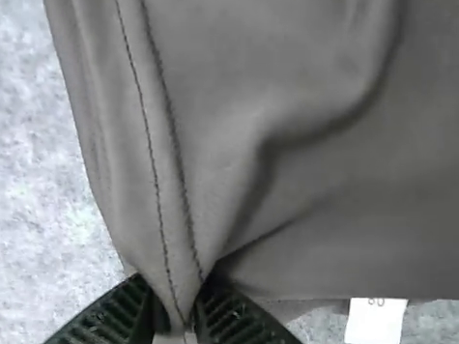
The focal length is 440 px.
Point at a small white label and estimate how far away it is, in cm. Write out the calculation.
Position in the image: (377, 322)
Endpoints: (348, 317), (402, 326)
Span in pixels = √((402 − 348)² + (326 − 317)²) = 55 px
True span ≈ 1.9 cm
Distance from the camera = focal length × true span / span in pixels = 440 × 1.9 / 55 = 15.2 cm
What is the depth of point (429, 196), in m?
0.126
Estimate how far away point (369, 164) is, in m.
0.124
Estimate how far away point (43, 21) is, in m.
0.126
